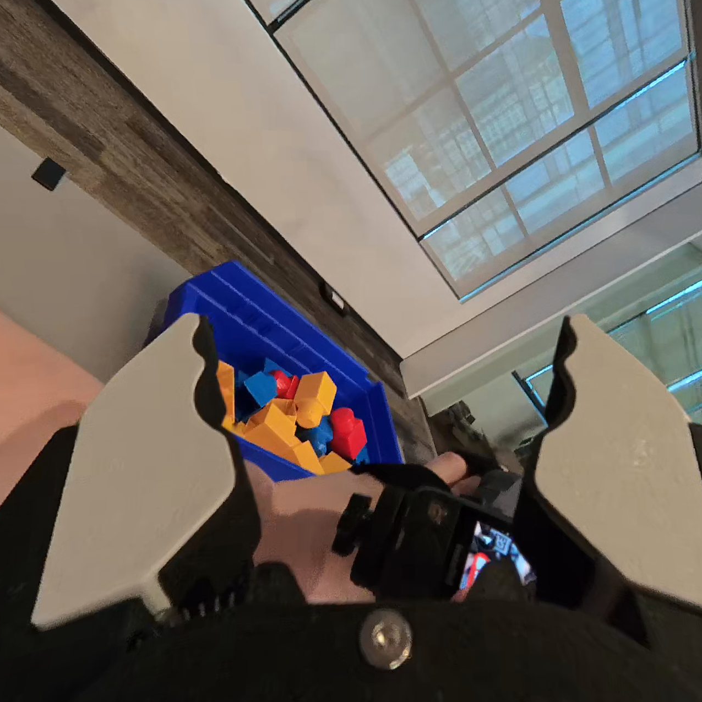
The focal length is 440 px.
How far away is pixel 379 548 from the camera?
156mm

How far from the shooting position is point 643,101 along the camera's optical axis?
2.650 meters

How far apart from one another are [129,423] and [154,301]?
1.461ft

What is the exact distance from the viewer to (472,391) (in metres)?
3.743

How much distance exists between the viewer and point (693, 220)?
2.885 meters

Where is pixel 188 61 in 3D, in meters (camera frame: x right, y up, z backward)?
(-0.798, 1.472, -2.252)

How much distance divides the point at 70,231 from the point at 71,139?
1.687 metres

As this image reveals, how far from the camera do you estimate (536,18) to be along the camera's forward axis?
2306 mm

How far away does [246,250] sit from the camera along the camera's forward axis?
254.4 cm

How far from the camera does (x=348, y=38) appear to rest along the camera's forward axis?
230.3 cm

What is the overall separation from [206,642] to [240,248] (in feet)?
8.474

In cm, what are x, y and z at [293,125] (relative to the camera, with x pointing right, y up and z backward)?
(-30.5, 130.2, -251.1)

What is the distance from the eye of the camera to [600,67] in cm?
250.1

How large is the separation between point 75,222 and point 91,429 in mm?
459

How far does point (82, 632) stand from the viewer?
6.0 cm

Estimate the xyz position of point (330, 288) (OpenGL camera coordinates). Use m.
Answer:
(-0.117, 0.464, -3.196)
